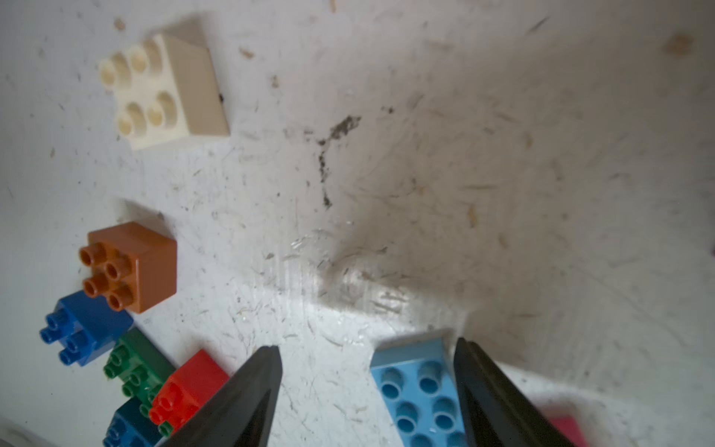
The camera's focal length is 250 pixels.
| the long light-blue brick at [422, 391] L-R distance from jaws (m; positive means left) | -0.02 |
| depth to the long light-blue brick at [422, 391] (m) | 0.10 |
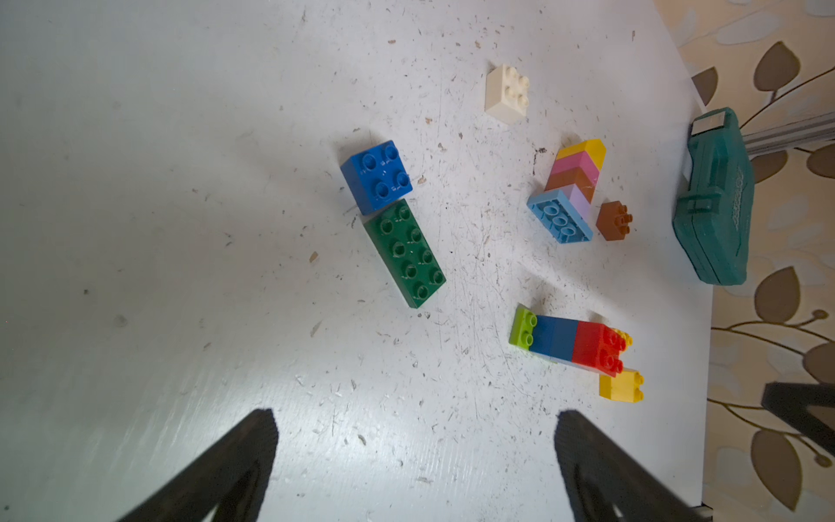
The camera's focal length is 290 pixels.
| the blue brick at [377, 176] L-R distance from jaws (m; count left as positive) | +0.02 |
| depth to the blue brick at [377, 176] (m) | 0.17 |
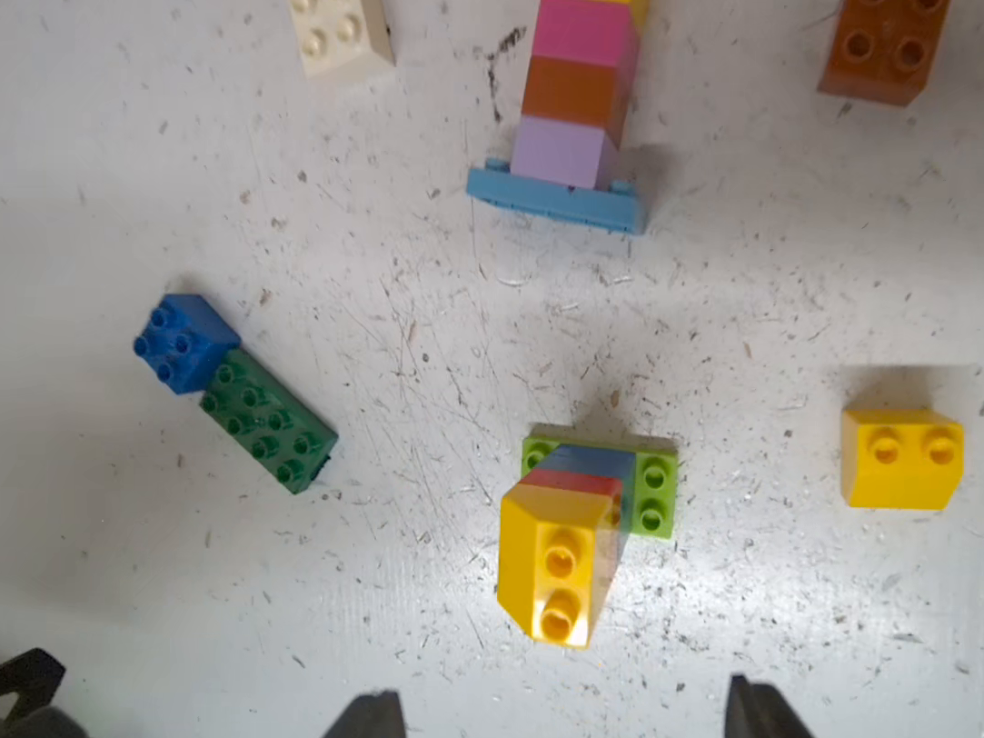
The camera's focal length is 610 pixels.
| the brown brick at [886, 35] L-R distance from jaws (m; count left as positive) | -0.11 |
| depth to the brown brick at [886, 35] (m) | 0.20 |
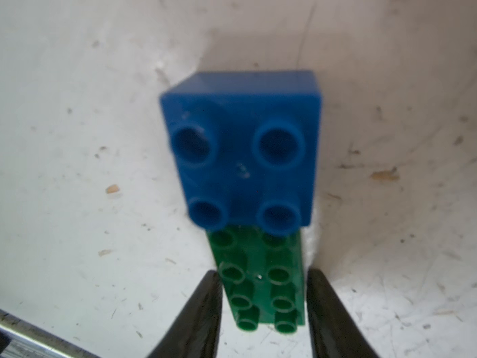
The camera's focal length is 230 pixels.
| depth to the long green lego brick at [258, 279] (m) | 0.08 |
